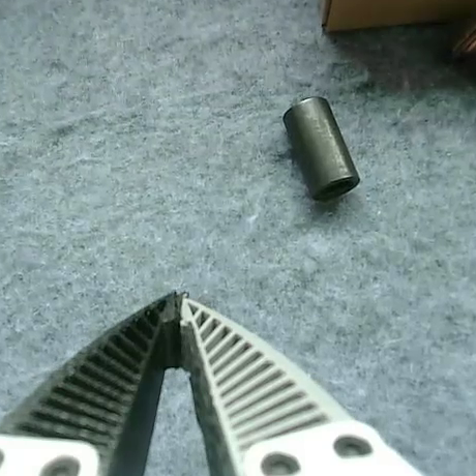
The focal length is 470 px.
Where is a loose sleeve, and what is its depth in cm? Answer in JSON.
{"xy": [323, 148], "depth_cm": 16.4}
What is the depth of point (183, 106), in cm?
19.4
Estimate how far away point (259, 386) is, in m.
0.095
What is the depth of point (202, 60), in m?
0.198
